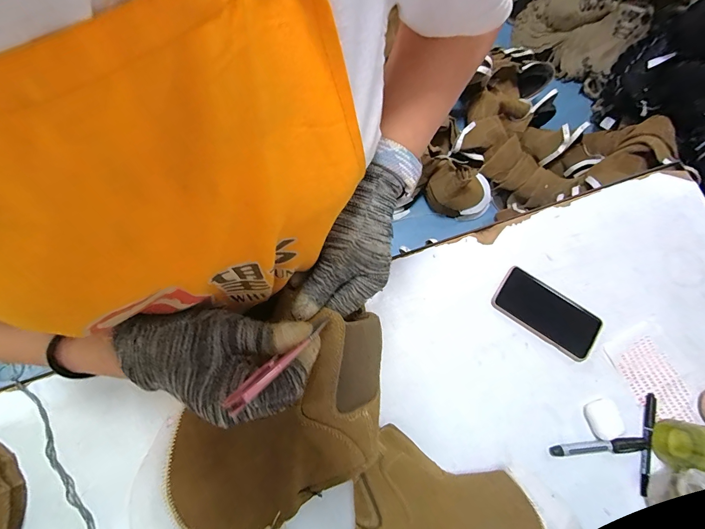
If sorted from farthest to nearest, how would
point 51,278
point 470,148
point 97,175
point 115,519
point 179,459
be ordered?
point 470,148 → point 115,519 → point 179,459 → point 51,278 → point 97,175

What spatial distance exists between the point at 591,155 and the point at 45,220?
167.0 centimetres

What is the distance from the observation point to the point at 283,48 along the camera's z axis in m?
0.151

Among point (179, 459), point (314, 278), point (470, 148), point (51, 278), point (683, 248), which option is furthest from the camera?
point (470, 148)

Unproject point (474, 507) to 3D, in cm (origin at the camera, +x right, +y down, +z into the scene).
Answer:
(14.0, 28.0, 40.3)

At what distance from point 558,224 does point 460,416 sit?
14.46 inches

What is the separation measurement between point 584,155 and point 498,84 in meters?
0.458

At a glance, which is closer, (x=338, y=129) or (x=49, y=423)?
(x=338, y=129)

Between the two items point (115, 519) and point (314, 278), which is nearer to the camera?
point (314, 278)

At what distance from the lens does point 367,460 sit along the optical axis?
0.303 metres

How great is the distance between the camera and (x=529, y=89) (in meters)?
1.426

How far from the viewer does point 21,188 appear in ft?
0.459

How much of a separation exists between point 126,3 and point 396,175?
19.5cm

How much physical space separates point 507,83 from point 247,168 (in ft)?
5.360

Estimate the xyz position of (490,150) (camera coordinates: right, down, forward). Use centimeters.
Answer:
(58.2, -47.7, 146.9)

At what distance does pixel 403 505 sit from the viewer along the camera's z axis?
41.1 cm

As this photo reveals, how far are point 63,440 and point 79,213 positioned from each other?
0.530m

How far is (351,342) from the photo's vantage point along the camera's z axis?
0.295 m

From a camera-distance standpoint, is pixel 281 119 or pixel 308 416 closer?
pixel 281 119

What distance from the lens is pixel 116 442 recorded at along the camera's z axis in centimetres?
51.6

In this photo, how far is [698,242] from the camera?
23.51 inches

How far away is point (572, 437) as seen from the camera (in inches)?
20.44

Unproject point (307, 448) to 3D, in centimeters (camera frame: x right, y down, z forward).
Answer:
(-3.7, 15.3, 29.1)
